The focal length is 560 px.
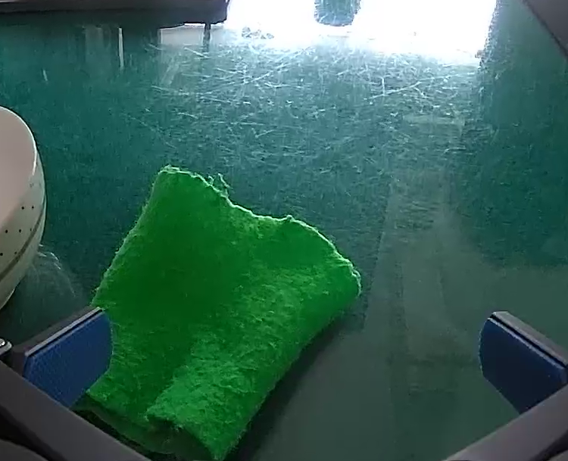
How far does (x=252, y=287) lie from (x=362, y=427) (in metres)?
0.063

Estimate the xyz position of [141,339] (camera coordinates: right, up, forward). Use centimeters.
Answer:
(-5.0, -3.9, 19.2)

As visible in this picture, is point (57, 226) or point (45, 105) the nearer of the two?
point (57, 226)

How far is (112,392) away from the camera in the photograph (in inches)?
6.90

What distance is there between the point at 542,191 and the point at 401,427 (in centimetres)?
15.5

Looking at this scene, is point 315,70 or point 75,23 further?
point 75,23

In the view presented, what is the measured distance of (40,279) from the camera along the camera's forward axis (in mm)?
224

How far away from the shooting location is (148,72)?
1.102ft

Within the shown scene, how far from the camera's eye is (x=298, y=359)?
20.4 cm

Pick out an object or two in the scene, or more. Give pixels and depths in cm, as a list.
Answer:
- folded green cloth (220, 311): 19.8 cm

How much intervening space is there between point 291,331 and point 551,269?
12.9 cm

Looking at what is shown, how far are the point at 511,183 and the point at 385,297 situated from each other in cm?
10.4

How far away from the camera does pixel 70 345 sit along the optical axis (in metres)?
0.113

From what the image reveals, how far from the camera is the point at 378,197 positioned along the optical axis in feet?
0.867

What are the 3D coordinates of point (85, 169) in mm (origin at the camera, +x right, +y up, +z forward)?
(-101, 30, 272)

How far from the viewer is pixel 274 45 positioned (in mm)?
363

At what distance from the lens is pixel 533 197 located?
26.8 cm

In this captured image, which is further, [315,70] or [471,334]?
[315,70]
